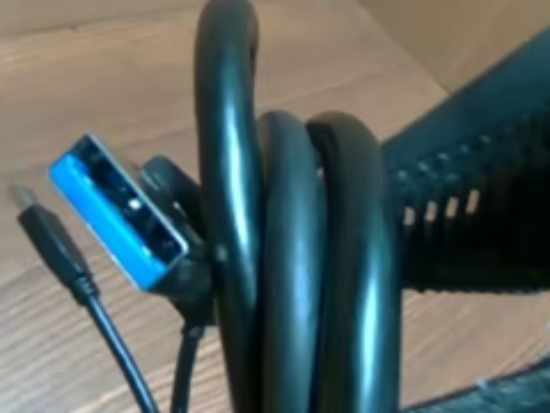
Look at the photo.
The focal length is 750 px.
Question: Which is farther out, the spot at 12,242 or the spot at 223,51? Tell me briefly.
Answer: The spot at 12,242 is more distant.

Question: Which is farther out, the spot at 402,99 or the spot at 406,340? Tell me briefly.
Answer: The spot at 402,99 is more distant.

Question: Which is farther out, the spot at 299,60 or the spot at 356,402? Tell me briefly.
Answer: The spot at 299,60 is more distant.

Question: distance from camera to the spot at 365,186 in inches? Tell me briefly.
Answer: 3.2 in, roughly.

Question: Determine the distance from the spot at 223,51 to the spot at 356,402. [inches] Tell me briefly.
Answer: Somewhere around 1.7 in.

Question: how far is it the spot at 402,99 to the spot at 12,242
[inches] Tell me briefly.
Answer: About 20.9 in apart.

